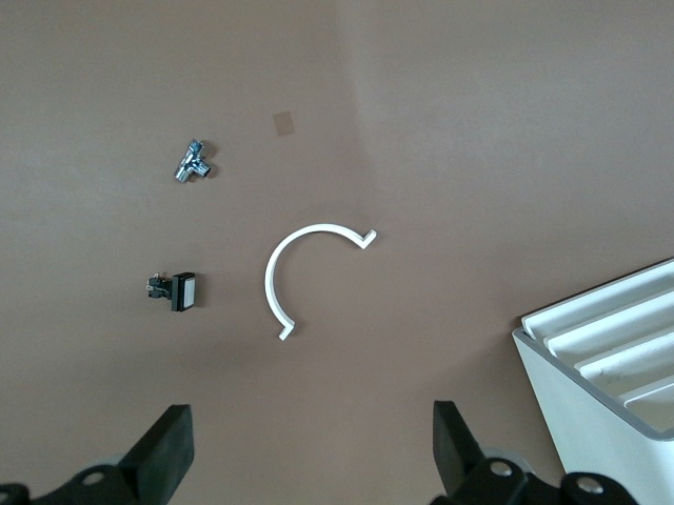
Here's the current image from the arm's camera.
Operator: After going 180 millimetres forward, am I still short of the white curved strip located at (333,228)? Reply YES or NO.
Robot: YES
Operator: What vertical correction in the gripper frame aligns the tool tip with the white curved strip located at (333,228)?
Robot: up: 66 millimetres
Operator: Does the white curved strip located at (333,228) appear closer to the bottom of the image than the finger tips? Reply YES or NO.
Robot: NO
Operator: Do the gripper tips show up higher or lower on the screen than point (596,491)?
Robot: higher
